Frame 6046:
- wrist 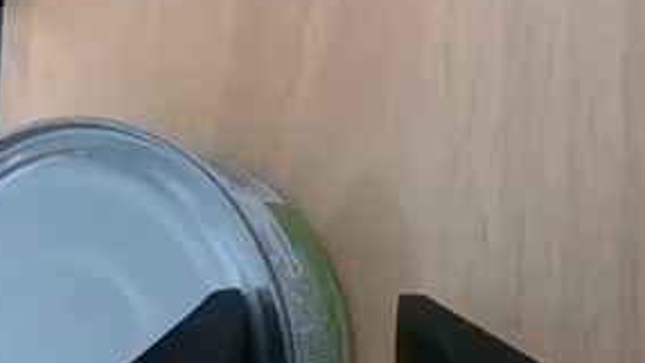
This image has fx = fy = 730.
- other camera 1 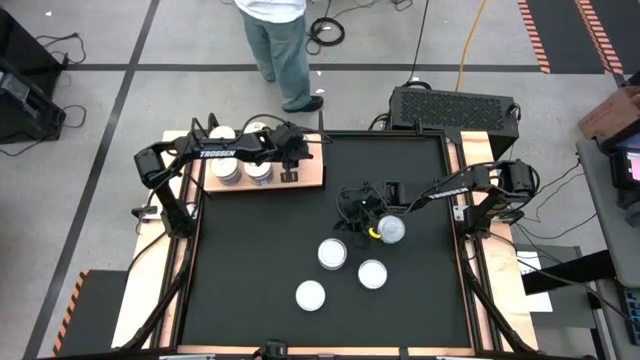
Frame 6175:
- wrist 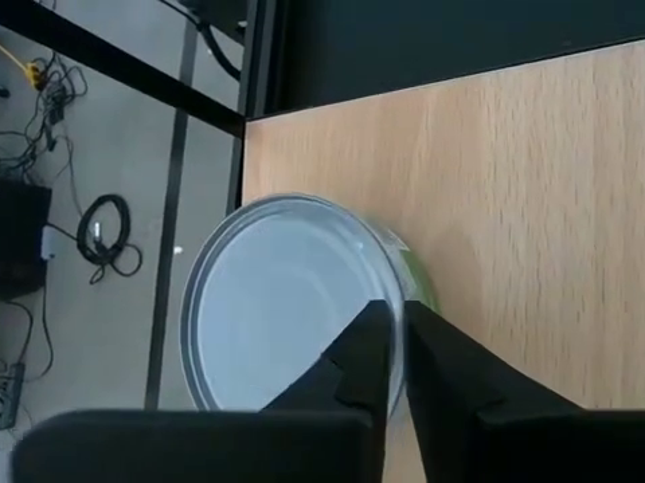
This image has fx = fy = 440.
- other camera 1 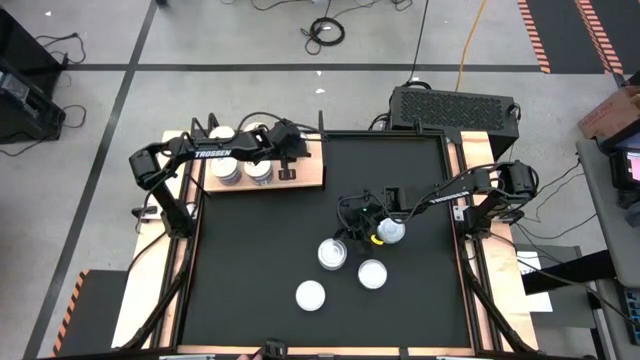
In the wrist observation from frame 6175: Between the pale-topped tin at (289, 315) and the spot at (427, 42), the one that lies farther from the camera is the spot at (427, 42).
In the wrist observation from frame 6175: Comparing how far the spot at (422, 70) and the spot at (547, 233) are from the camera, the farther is the spot at (422, 70).
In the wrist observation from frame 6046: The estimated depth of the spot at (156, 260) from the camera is 11 centimetres.
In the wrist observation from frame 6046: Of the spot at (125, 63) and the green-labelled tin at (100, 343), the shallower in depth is the green-labelled tin at (100, 343).
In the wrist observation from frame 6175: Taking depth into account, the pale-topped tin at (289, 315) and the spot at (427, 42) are 15 centimetres apart.
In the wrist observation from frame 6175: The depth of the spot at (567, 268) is 12 centimetres.
